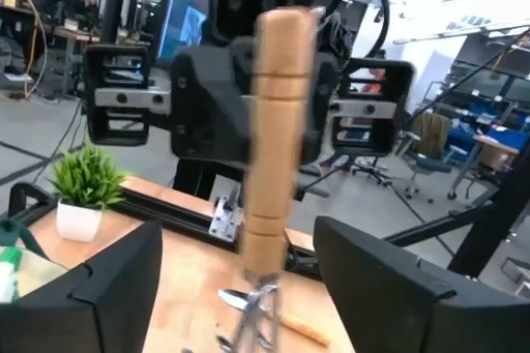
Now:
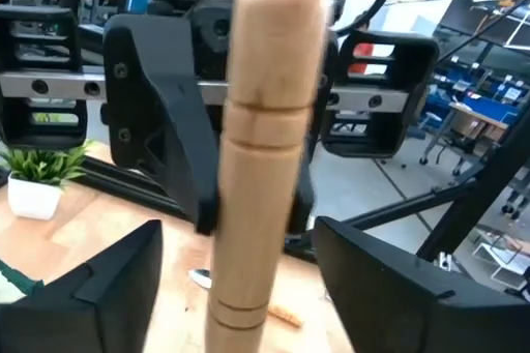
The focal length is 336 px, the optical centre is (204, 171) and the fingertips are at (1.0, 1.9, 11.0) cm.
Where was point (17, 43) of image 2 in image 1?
[104, 71]
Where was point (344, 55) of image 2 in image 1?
[345, 76]
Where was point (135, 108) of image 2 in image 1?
[189, 109]
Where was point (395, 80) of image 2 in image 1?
[386, 94]
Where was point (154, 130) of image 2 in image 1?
[202, 128]
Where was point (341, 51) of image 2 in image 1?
[342, 73]
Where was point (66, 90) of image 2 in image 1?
[140, 101]
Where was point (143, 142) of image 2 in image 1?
[193, 136]
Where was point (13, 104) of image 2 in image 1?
[100, 113]
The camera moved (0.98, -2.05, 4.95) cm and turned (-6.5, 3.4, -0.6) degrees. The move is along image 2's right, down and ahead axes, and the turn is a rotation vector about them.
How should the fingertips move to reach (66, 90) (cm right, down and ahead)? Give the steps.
Same point in image 1: (140, 101)
Lens distortion: small
Corrected for the turn = (140, 101) rotated by (6.5, -3.4, 0.6) degrees = (118, 58)
Shift in x = 118 - 66 = 52 px
Pixels from centre = 118 - 204 = -86 px
Depth = (focal length * move right - pixels from centre * move ahead) / shift = (336 * 0.98 - (-86) * 4.95) / 52 = (329.28 - (-425.7)) / 52 = 754.98 / 52 = 14.5 cm
Right of the camera = (x - centre x) * depth / focal length = (66 - 204) * 14.5 / 336 = -6.0 cm
Down from the camera = (y - centre y) * depth / focal length = (90 - 171) * 14.5 / 336 = -3.5 cm
Offset = (right, down, depth) - fingertips = (-6.0, -3.5, 14.5) - (1.0, 1.9, 11.0) = (-7.0, -5.4, 3.5) cm
Between the fingers? no
